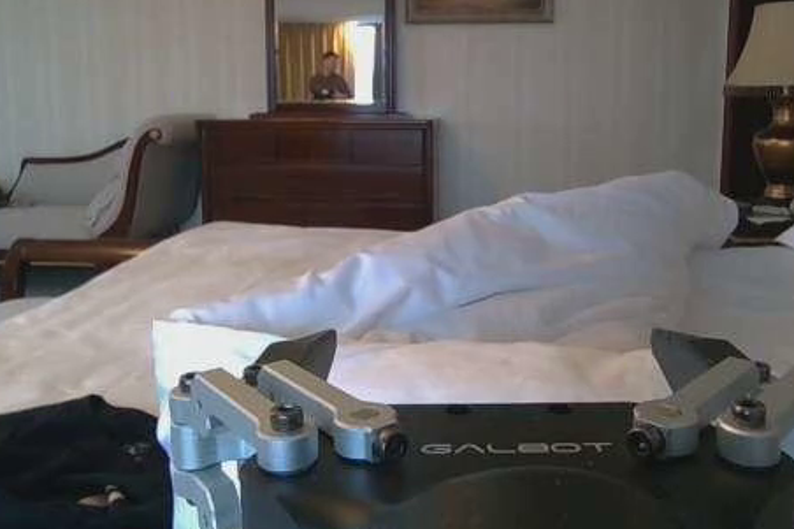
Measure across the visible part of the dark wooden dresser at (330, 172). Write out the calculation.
Physical size: about 107.8 cm
Edge pixels: (202, 172), (433, 172)
Size in pixels = 433 - 202 = 231 px
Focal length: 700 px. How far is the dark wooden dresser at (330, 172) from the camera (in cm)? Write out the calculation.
Distance = focal length * physical size / size in pixels = 700 * 107.8 / 231 = 326.7 cm
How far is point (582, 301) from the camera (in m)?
0.817
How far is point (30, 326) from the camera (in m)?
1.112
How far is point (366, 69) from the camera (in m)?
3.561
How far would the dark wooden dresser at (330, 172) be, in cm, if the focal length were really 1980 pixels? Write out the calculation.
Distance = focal length * physical size / size in pixels = 1980 * 107.8 / 231 = 924.0 cm
